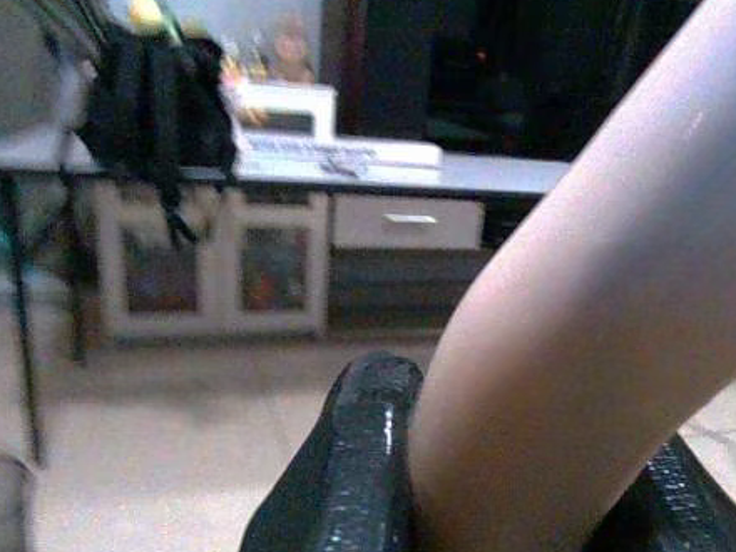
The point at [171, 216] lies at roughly 47.8 in from the camera.
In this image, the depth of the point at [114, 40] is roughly 45.9 in.
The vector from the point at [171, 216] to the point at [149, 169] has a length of 4.0 in.
